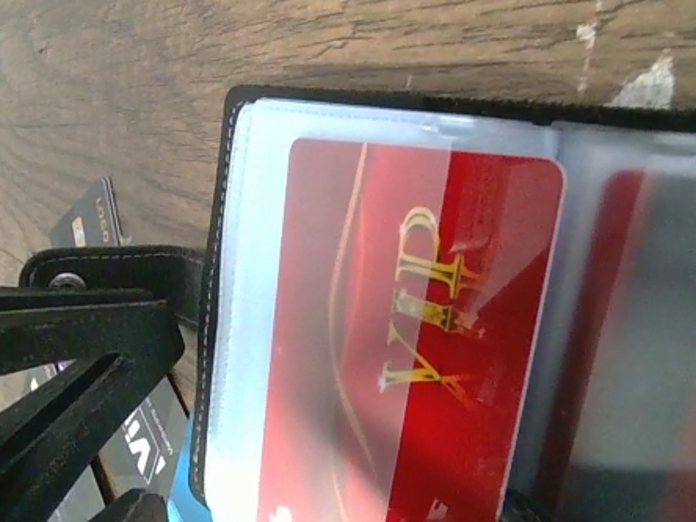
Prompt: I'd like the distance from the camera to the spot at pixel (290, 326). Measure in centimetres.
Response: approximately 11.4 cm

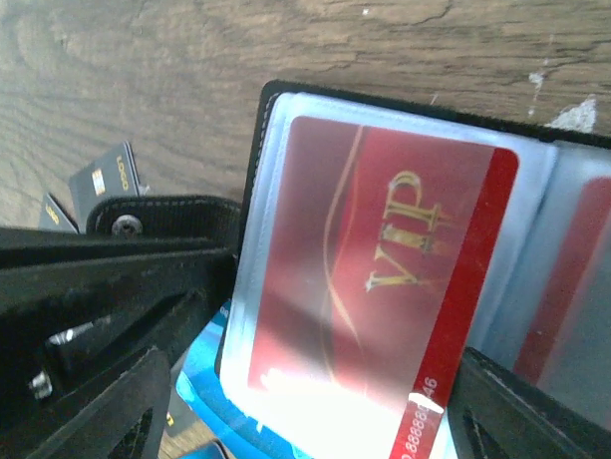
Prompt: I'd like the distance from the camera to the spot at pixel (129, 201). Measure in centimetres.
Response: approximately 12.3 cm

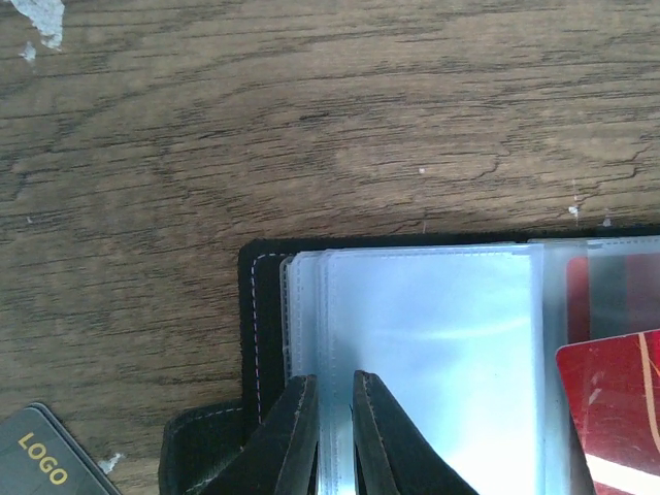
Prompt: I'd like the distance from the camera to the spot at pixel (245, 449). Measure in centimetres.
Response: approximately 6.1 cm

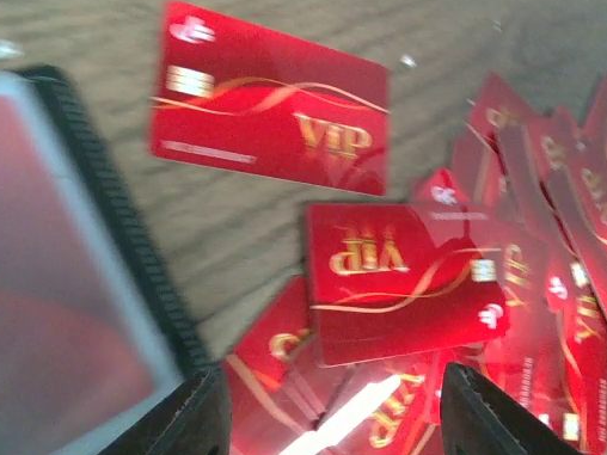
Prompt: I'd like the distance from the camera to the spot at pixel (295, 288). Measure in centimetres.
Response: approximately 15.5 cm

